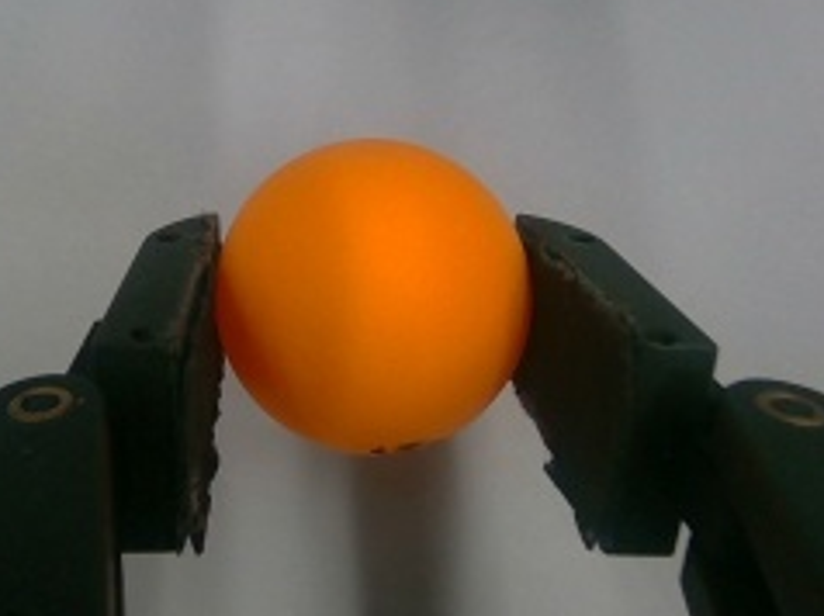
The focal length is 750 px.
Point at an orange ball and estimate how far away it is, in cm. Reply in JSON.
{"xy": [375, 282], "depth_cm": 7.2}
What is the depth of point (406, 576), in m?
0.13
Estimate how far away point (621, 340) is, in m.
0.07
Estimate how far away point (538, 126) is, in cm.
14.6
